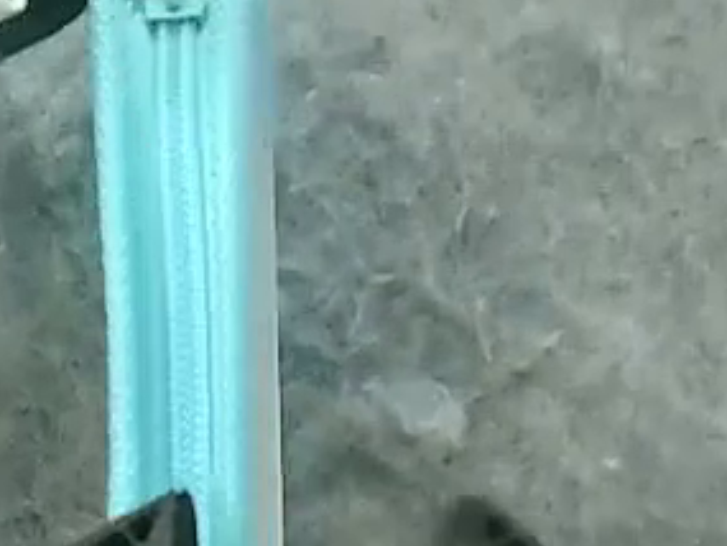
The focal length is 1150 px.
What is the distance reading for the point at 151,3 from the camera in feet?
0.59

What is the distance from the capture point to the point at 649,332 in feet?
0.94

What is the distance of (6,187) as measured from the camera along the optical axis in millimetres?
259

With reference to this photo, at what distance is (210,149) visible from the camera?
177 millimetres

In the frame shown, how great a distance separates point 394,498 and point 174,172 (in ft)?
0.37

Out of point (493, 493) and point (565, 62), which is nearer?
point (493, 493)

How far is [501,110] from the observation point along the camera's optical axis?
29.4cm

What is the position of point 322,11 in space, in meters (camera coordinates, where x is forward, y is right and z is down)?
(0.290, -0.010, -0.065)

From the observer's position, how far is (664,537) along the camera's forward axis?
0.891 ft

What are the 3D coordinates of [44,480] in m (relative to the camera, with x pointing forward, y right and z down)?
(0.243, -0.069, 0.045)

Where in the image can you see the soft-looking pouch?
[195, 251]

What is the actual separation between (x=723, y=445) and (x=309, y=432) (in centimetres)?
10.2

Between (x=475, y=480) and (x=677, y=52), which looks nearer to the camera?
(x=475, y=480)

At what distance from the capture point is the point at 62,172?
0.26 m

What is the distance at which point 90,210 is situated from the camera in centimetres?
26.1

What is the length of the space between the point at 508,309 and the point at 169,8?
0.422 feet

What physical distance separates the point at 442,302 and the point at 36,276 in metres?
0.09
